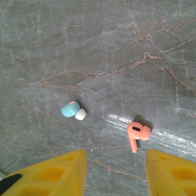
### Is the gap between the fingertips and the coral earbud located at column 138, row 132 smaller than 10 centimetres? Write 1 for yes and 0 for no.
1

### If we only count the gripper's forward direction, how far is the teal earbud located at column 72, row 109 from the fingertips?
Still 76 millimetres.

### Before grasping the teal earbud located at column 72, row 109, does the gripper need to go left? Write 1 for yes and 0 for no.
1

